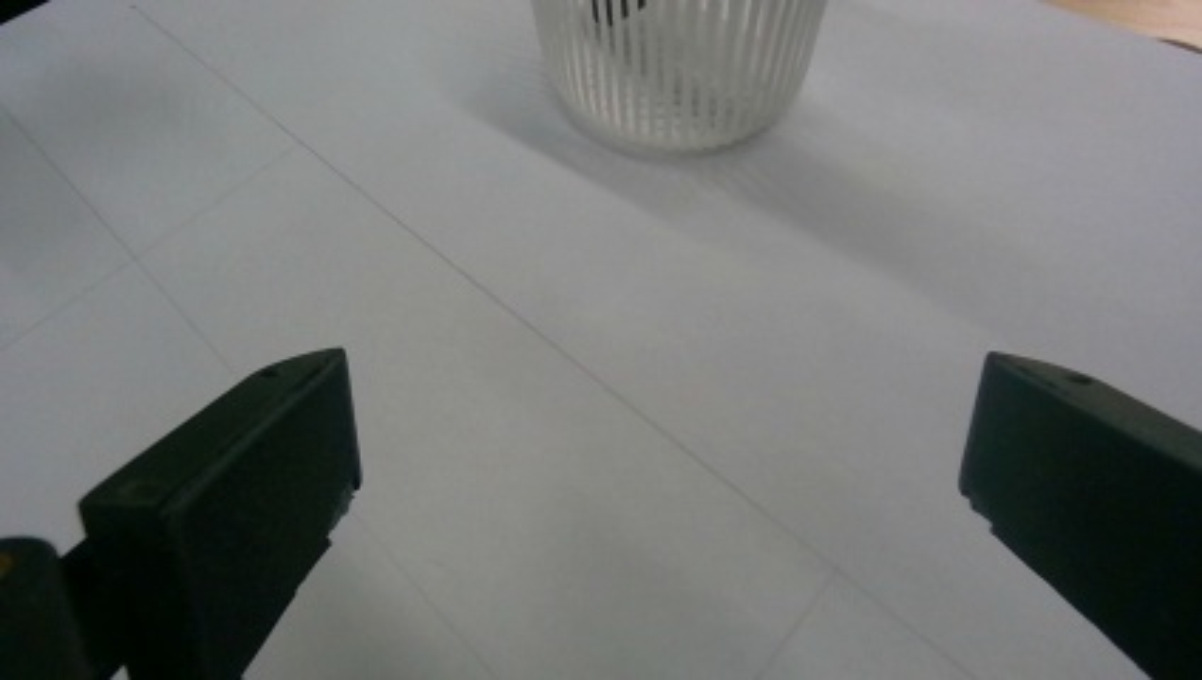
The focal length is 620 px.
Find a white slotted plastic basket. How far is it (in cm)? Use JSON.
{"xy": [678, 72], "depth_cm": 23.6}
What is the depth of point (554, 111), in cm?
30.1
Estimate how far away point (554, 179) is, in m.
0.28
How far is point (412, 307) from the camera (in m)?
0.25
